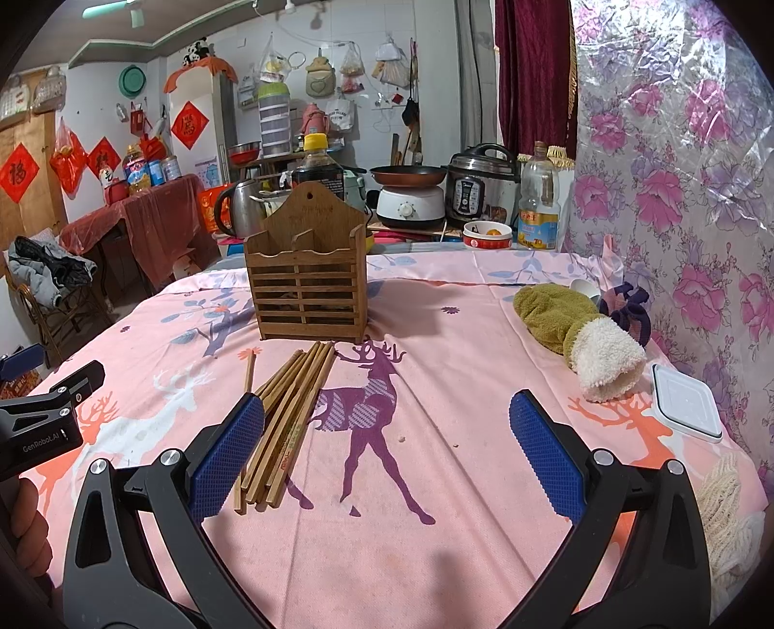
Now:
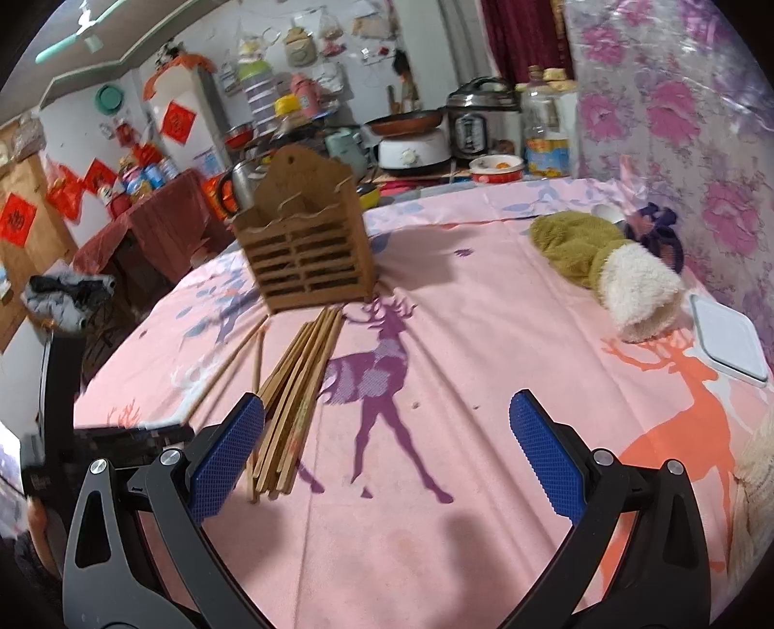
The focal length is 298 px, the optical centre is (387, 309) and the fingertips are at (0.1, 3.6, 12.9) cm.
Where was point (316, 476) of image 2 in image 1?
[305, 493]
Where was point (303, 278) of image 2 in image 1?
[301, 311]
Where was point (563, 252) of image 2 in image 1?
[542, 321]
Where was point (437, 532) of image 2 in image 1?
[421, 550]
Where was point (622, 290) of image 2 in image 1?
[591, 357]
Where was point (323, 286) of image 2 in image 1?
[319, 321]
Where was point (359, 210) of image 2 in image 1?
[364, 256]
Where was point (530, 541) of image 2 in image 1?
[505, 558]
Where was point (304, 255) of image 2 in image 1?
[306, 289]
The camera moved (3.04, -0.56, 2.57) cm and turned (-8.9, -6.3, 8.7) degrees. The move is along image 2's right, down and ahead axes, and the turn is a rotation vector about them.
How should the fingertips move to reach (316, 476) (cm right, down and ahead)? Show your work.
In image 1: (305, 493)
Lens distortion: large, but it has little effect on this depth
Without the rotation = (305, 493) rotated by (8.9, 6.3, -8.7) degrees = (367, 438)
Shift in x = 367 - 316 = 51 px
Pixels from centre = 367 - 387 = -20 px
Depth = (focal length · move right - pixels from centre · move ahead) / shift = (298 · 3.04 - (-20) · 2.57) / 51 = (905.92 - (-51.4)) / 51 = 957.32 / 51 = 18.8 cm
Right of the camera ≈ -5.2 cm
Down from the camera ≈ 12.1 cm
From the fingertips = (right, down, depth) - fingertips = (-5.2, 12.1, 18.8) - (0.1, 3.6, 12.9) = (-5.3, 8.5, 5.9) cm
Between the fingers? no
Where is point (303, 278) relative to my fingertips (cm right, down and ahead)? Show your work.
In image 1: (301, 311)
Lens distortion: small
Without the rotation = (301, 311) rotated by (8.9, 6.3, -8.7) degrees = (333, 275)
Shift in x = 333 - 303 = 30 px
Pixels from centre = 333 - 387 = -54 px
Depth = (focal length · move right - pixels from centre · move ahead) / shift = (298 · 3.04 - (-54) · 2.57) / 30 = (905.92 - (-138.78)) / 30 = 1044.7 / 30 = 34.8 cm
Right of the camera ≈ -10.1 cm
Down from the camera ≈ -3.7 cm
From the fingertips = (right, down, depth) - fingertips = (-10.1, -3.7, 34.8) - (0.1, 3.6, 12.9) = (-10.2, -7.3, 21.9) cm
Between the fingers? no
